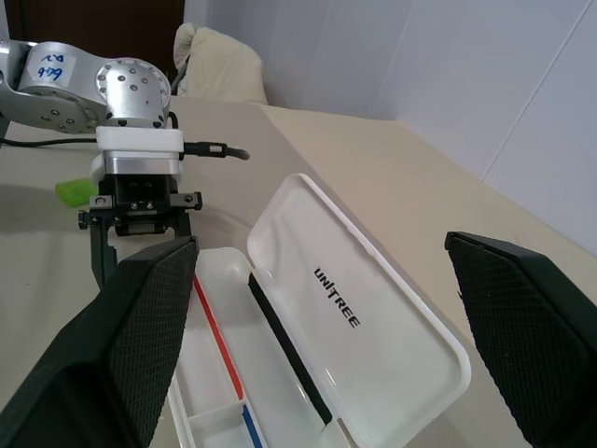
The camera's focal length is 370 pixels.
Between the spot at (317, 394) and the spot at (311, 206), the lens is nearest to the spot at (317, 394).
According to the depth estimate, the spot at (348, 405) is 23 cm from the camera.
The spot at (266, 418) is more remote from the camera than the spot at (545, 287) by 16 cm.
